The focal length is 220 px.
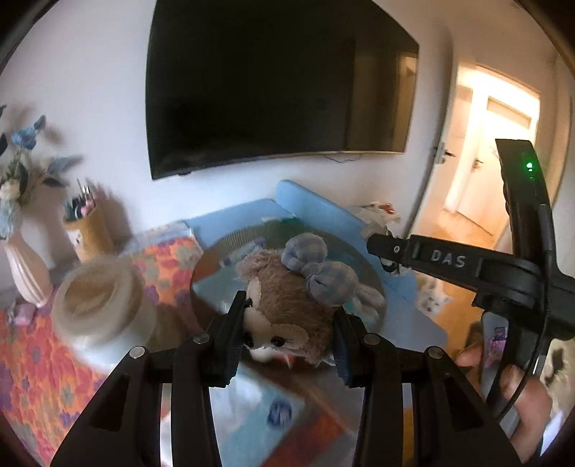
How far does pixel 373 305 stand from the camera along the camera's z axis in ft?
0.883

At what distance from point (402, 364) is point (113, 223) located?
549 mm

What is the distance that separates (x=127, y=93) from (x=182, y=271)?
371 millimetres

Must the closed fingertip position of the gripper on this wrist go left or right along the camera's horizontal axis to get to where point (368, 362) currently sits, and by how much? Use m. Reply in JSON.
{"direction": "right", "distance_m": 0.030}

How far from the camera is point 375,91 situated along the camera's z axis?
1.743ft

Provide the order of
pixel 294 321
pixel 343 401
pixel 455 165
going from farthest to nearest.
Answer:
pixel 455 165
pixel 343 401
pixel 294 321

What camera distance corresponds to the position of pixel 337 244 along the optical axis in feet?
1.244

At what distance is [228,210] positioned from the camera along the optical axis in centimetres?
56.7

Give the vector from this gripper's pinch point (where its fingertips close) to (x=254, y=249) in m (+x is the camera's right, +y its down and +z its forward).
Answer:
(-0.050, -0.020, 0.236)

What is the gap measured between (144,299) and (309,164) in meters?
0.652

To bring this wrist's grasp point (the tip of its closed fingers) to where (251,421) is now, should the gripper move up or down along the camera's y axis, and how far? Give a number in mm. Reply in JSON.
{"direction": "down", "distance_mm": 131}

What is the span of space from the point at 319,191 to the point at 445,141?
113.0cm

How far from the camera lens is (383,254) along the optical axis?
16.7 cm

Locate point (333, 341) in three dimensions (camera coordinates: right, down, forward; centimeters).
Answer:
(2.2, 4.6, 9.2)

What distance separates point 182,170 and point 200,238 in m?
0.158

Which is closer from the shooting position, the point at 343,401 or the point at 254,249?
the point at 343,401

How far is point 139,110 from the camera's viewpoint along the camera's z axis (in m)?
0.308

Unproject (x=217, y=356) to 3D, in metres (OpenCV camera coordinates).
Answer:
(-0.024, 0.042, 0.069)

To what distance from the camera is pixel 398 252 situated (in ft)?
0.508

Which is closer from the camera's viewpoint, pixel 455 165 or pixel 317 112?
pixel 317 112

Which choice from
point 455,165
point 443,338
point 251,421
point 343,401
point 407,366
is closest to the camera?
point 407,366

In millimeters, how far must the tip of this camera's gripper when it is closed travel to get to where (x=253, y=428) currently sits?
139

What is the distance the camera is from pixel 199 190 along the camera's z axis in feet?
1.642

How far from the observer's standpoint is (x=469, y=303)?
1307mm

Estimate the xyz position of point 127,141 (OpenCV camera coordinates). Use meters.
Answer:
(-0.317, -0.198, 0.327)

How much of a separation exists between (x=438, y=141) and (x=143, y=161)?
1.743m

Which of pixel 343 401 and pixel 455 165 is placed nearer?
pixel 343 401
